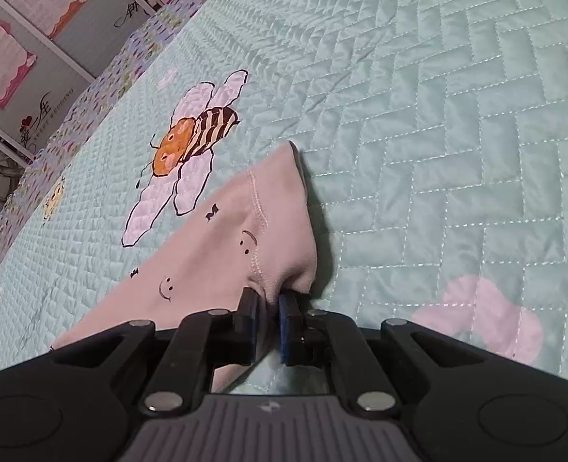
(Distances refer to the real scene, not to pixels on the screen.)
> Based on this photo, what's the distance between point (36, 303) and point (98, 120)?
400 mm.
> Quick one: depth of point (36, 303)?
334 mm.
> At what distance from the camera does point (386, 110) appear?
145 mm.
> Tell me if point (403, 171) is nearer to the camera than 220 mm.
Yes.
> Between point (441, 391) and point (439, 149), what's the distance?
89 mm.
